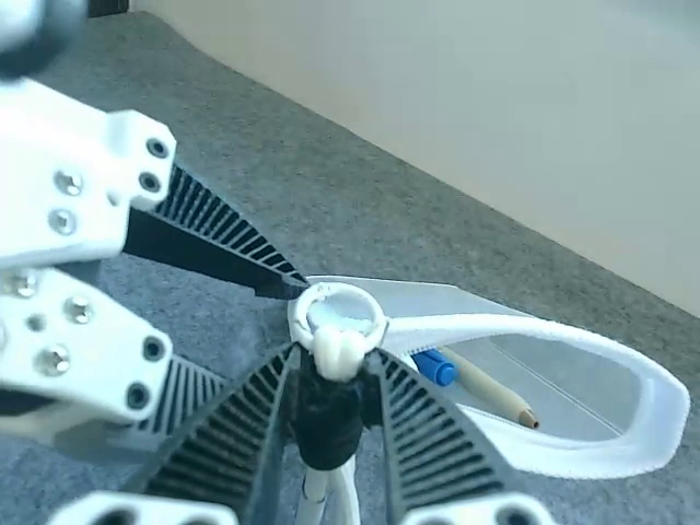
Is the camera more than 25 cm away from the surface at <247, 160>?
Yes
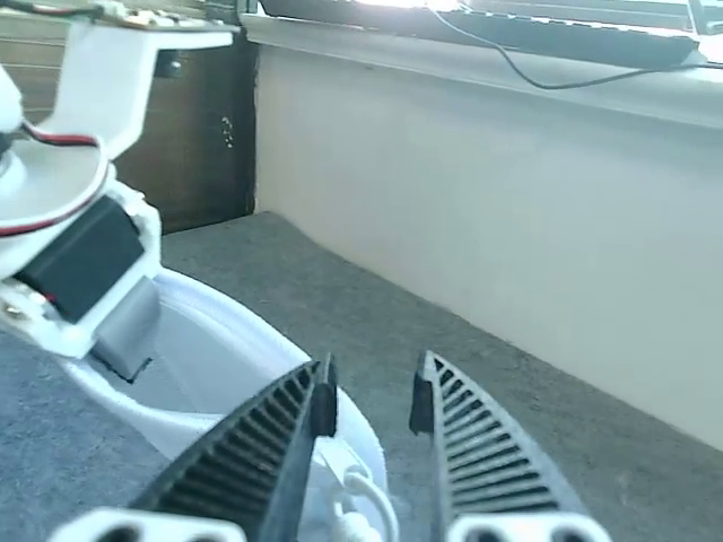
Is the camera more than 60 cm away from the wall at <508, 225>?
No
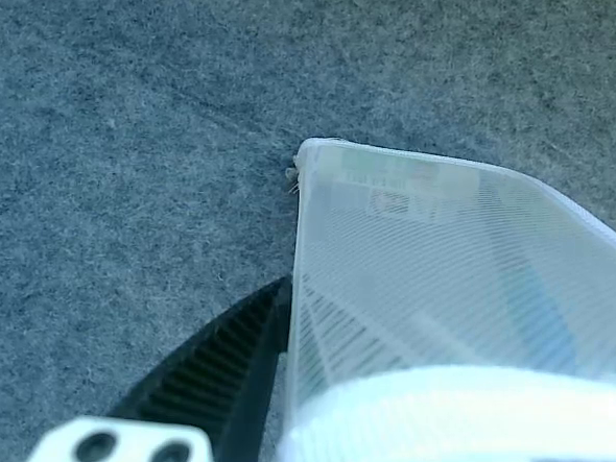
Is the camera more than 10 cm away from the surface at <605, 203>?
Yes
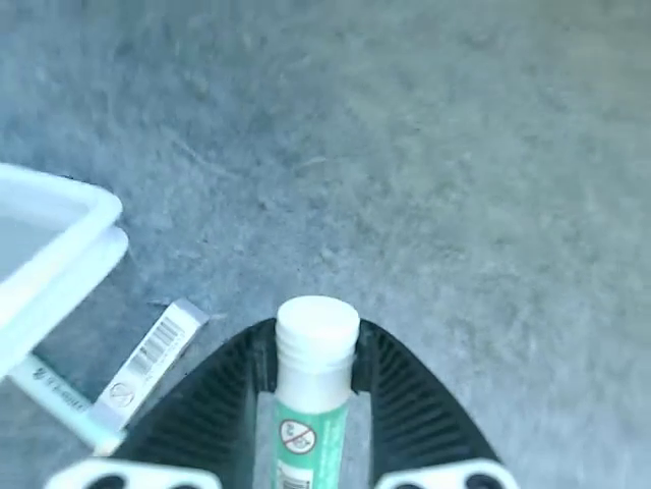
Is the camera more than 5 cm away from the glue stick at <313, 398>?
Yes
